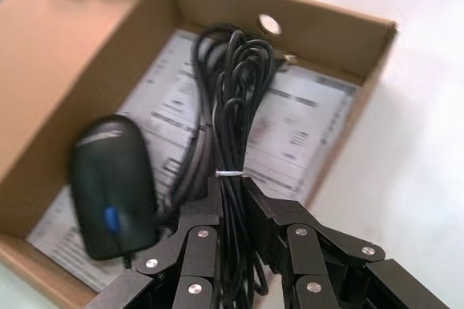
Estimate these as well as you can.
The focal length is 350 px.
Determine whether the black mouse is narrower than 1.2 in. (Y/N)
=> N.
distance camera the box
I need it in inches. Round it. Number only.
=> 10
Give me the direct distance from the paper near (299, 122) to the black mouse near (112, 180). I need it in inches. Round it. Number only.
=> 5
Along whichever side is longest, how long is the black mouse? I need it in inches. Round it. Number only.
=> 4
